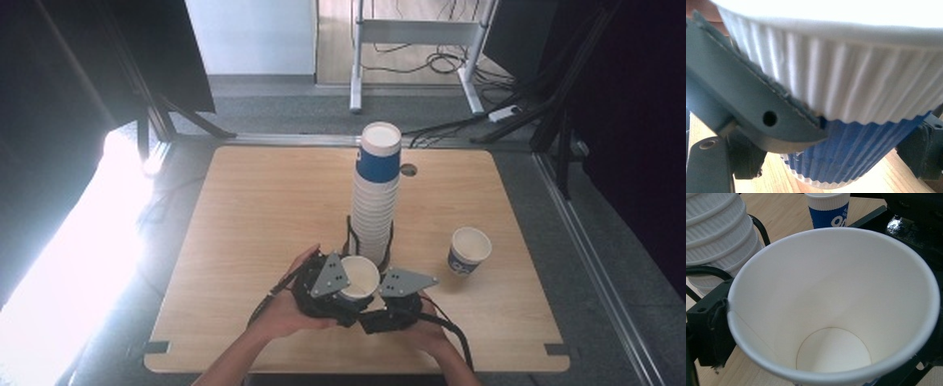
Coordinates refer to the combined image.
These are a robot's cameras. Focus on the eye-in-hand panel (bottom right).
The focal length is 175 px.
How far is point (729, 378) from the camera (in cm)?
20.4
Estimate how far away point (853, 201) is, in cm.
43.3
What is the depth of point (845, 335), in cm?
13.8
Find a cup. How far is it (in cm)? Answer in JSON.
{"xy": [834, 305], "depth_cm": 13.0}
